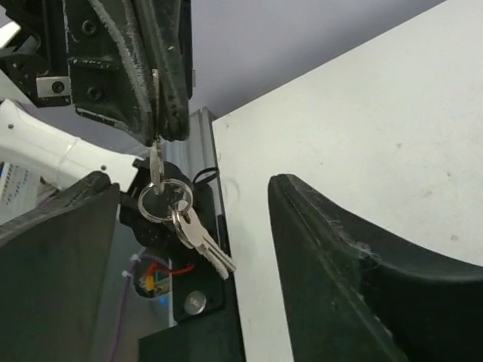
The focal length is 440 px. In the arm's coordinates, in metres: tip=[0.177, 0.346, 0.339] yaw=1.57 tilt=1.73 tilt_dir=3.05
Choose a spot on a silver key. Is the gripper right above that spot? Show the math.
Silver key: at (192, 233)
Going straight down, the gripper lands: below the image
Offset right in the image ≈ -0.165 m
Offset up in the image ≈ 0.211 m
Image right, in the arm's axes = (cos(yaw), sin(yaw)) = (cos(1.57), sin(1.57)) = (0.001, 1.000)
Image up, in the arm's axes = (-sin(yaw), cos(yaw)) = (-1.000, 0.001)
Move = offset right * image right + offset up * image up = -0.165 * (0.001, 1.000) + 0.211 * (-1.000, 0.001) = (-0.211, -0.165) m
Goal = tip + move = (0.177, 0.346) + (-0.211, -0.165) = (-0.034, 0.181) m
Length of the move = sqrt((-0.211)^2 + (-0.165)^2) = 0.268 m
Lined up (within 0.02 m)? 0.268 >= 0.02, so no
